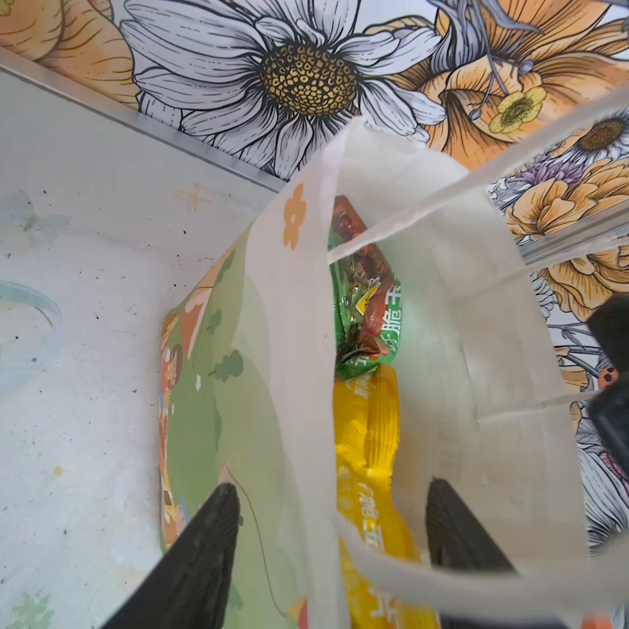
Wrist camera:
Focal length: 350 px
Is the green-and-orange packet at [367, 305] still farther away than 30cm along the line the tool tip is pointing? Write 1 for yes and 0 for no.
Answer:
0
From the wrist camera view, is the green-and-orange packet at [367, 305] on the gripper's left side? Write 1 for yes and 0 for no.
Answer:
0
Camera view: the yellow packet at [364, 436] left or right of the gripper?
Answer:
The yellow packet at [364, 436]? right.
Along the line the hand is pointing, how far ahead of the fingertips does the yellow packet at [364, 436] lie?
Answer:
6cm more.
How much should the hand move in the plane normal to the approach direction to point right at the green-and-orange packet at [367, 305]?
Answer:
It's 2cm to the right and 2cm down in the gripper's frame.
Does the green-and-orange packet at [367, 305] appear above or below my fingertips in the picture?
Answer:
In the picture, the green-and-orange packet at [367, 305] is above the fingertips.
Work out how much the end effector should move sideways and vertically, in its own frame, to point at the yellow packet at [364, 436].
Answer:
The sideways and vertical offset from the gripper's axis to the yellow packet at [364, 436] is 2cm to the right and 4cm down.
